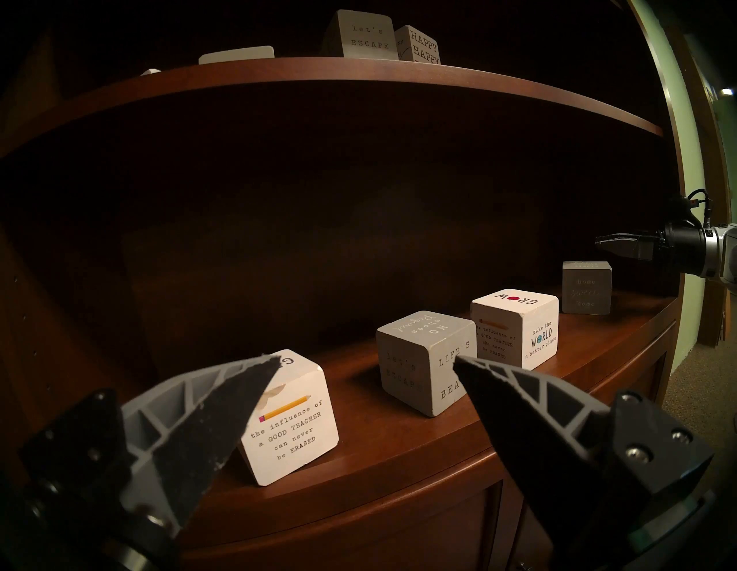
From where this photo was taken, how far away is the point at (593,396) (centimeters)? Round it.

Roughly 29 centimeters from the viewpoint.

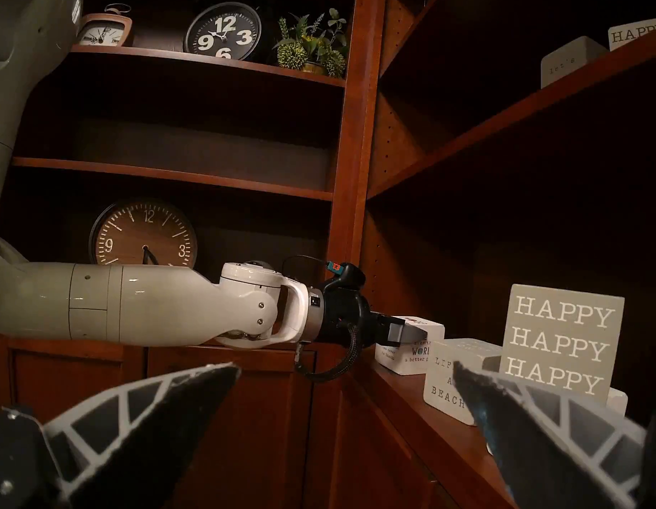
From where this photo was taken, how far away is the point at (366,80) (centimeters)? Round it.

Roughly 72 centimeters from the viewpoint.

